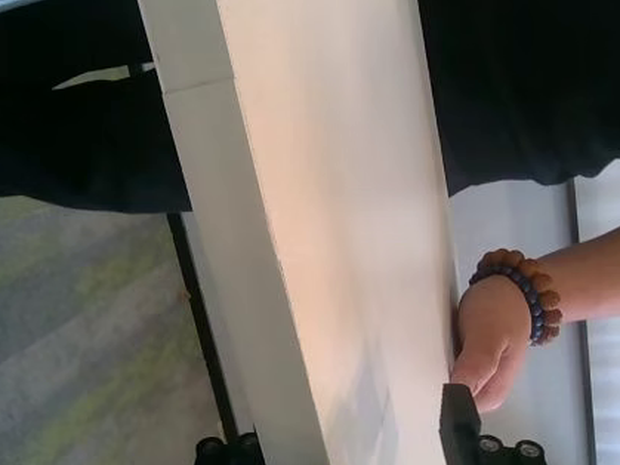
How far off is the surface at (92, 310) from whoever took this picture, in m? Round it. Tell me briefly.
That's 1.2m.

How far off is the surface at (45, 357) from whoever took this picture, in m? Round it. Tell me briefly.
That's 1.1m.

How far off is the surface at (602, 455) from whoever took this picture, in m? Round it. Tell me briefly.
That's 1.4m.

